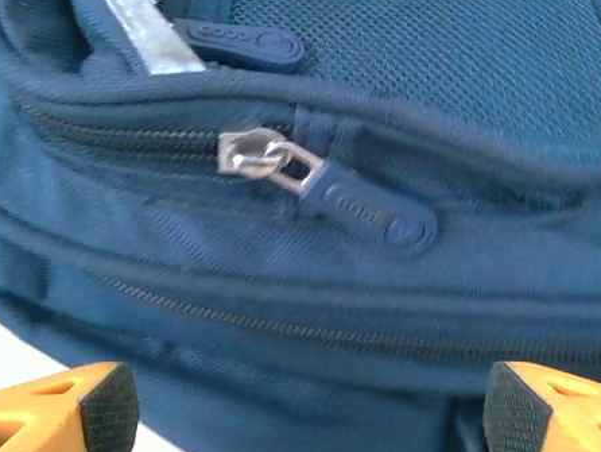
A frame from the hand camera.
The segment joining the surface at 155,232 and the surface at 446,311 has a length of 6.5 centimeters.
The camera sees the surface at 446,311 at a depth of 11.6 centimeters.
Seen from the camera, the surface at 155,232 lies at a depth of 11.3 centimeters.
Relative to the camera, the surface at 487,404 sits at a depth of 9.6 centimeters.
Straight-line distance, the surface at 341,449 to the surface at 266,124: 8.8 centimeters.
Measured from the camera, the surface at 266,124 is 9.9 centimeters away.
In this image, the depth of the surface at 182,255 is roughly 11.4 centimeters.
